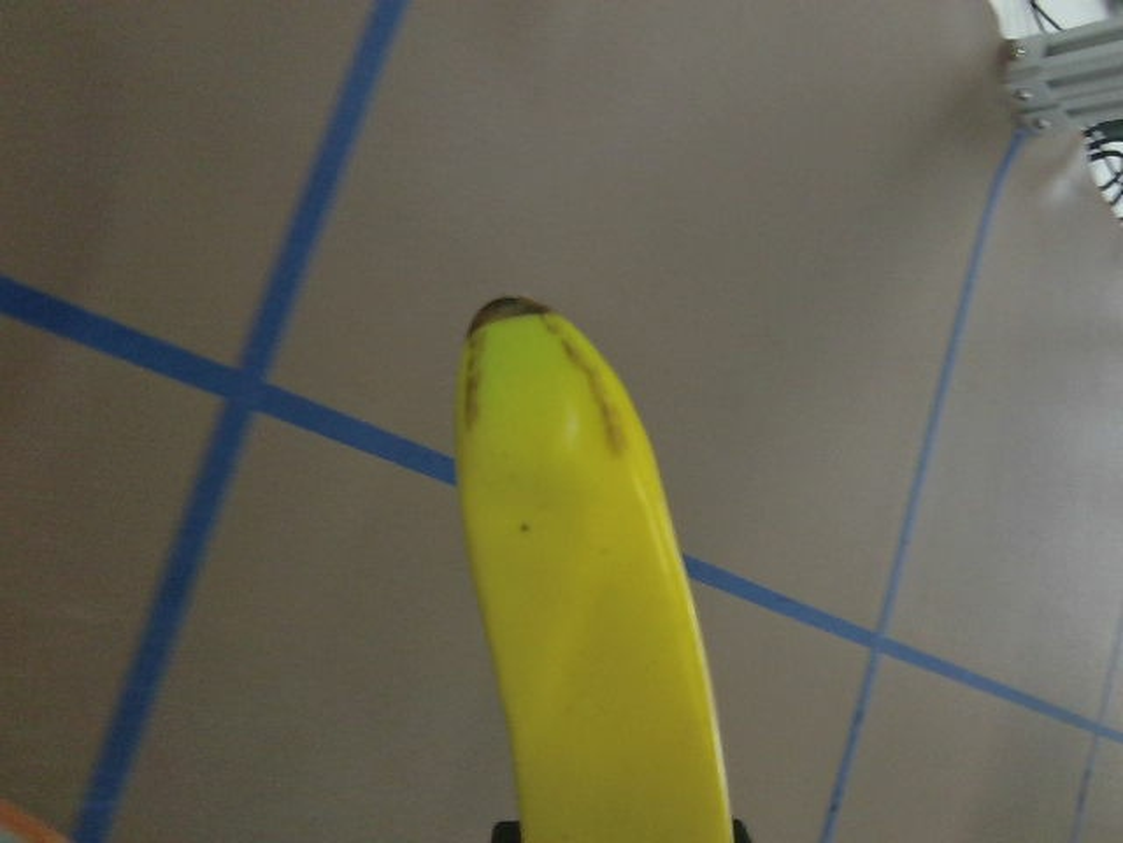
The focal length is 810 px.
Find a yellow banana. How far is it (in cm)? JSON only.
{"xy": [583, 589], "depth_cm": 12.5}
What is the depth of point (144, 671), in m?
0.26
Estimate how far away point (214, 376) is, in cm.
26.8
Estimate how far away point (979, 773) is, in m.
0.65
